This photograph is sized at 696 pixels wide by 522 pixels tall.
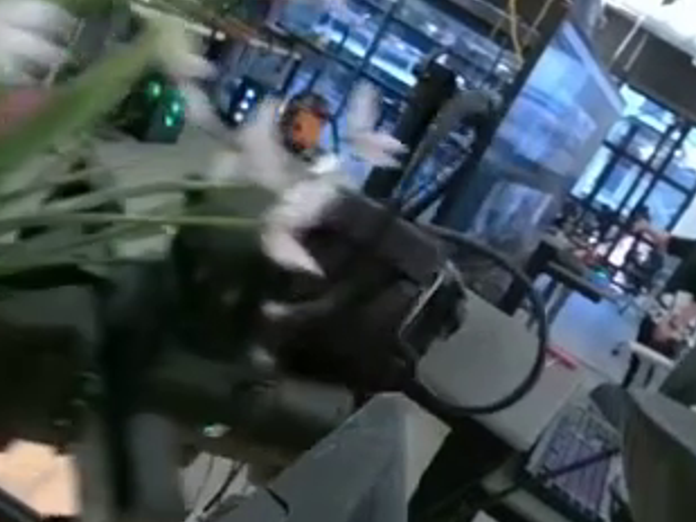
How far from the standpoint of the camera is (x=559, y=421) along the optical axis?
49.23 inches

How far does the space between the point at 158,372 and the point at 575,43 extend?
92.2 centimetres

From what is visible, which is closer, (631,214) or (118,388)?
(118,388)

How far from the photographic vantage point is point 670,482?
0.268 ft

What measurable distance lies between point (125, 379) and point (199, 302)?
1.53 inches

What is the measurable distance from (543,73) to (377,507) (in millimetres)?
993

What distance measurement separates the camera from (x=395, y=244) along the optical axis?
1.045 feet

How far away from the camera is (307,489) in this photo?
7.4 centimetres

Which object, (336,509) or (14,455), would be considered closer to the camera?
(336,509)

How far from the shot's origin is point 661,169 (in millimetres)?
4654

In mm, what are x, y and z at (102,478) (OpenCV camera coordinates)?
(-75, 68, 234)

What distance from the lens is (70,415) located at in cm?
25.1

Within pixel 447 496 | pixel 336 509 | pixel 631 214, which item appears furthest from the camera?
pixel 631 214

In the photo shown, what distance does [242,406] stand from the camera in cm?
28.5

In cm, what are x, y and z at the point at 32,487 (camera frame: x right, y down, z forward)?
(-30.1, 22.0, 74.0)

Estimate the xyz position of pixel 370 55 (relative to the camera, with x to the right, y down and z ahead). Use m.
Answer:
(0.178, -1.435, 5.160)

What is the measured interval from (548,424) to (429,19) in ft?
14.46

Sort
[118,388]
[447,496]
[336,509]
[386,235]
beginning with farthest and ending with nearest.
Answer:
[447,496], [386,235], [118,388], [336,509]

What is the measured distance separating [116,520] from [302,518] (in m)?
0.18

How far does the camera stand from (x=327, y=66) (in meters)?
5.16

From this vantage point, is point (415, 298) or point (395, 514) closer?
point (395, 514)

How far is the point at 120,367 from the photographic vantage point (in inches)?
10.24
